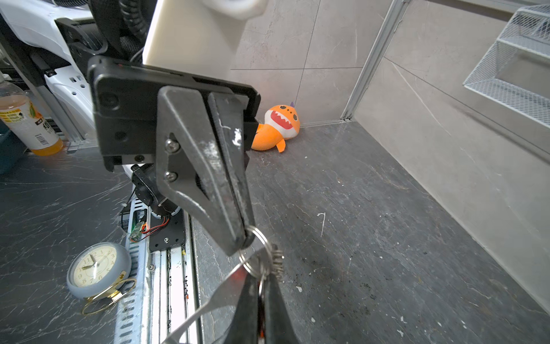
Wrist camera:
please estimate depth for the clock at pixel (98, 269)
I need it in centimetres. 33.2cm.
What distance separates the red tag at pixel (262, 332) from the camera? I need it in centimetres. 6.7cm.
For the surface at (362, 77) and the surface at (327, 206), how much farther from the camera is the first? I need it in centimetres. 25.3cm.
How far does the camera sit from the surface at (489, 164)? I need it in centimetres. 49.2cm.
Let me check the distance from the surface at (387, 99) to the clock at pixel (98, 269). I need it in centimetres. 94.6cm.
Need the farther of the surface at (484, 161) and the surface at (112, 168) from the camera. The surface at (484, 161).
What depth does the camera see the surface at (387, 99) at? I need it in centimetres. 72.5cm.
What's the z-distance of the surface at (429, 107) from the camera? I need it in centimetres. 60.1cm.
